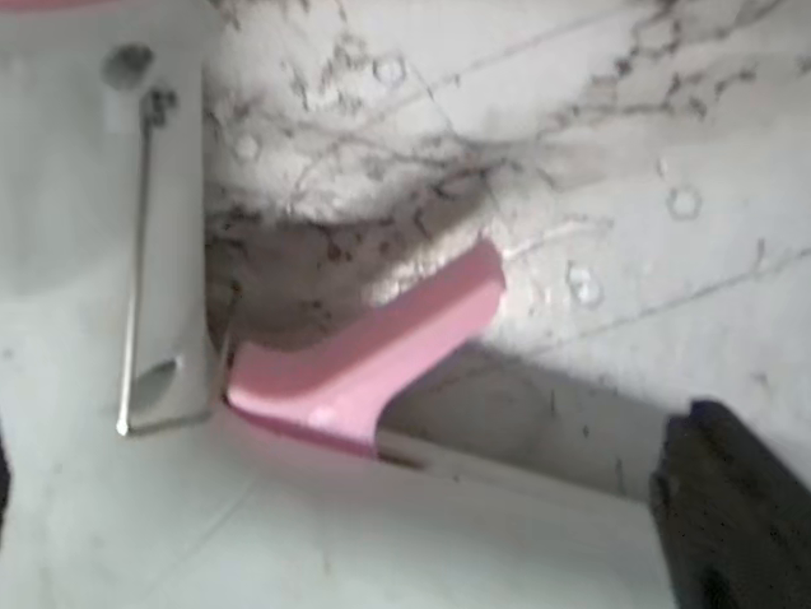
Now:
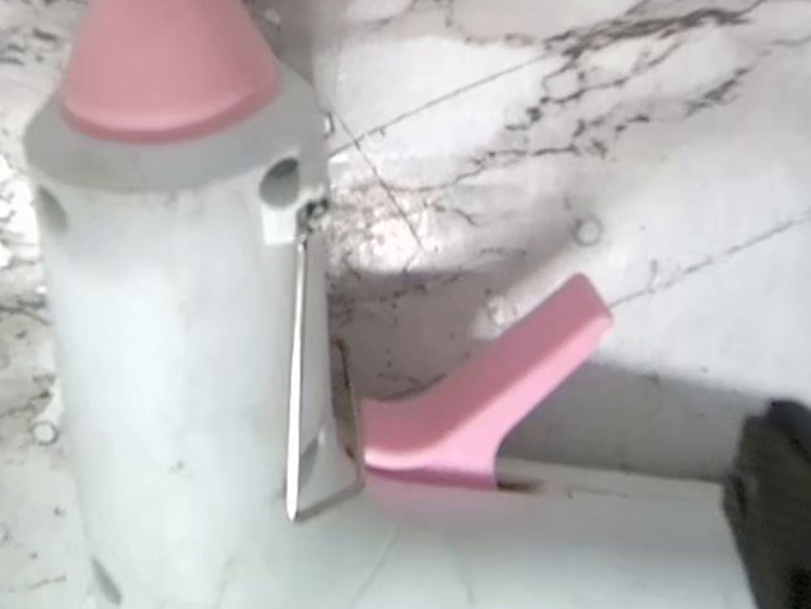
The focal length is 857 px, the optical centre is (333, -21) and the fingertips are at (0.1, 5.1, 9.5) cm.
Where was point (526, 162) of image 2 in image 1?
[614, 120]
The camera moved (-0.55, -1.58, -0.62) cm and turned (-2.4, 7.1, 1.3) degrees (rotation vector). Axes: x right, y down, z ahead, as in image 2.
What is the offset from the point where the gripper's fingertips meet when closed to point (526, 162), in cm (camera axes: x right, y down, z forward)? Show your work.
Same point in image 1: (614, 120)
Lens distortion: small
With the camera's turn undone = (614, 120) rotated by (2.4, -7.1, -1.3) degrees = (502, 74)
Disparity in y = 74 - 162 = -88 px
Pixels from centre = 74 - (-21) = 95 px
Depth = (focal length * move down - pixels from centre * move ahead) / disparity = (857 * (-1.58) - 95 * (-0.62)) / (-88) = (-1354.06 - (-58.9)) / (-88) = -1295.16 / (-88) = 14.7 cm
Right of the camera ~ 3.3 cm
Down from the camera ~ 2.9 cm
Offset = (right, down, depth) - fingertips = (3.3, 2.9, 14.7) - (0.1, 5.1, 9.5) = (3.2, -2.2, 5.2) cm
Would closing now pinch that exact spot? no
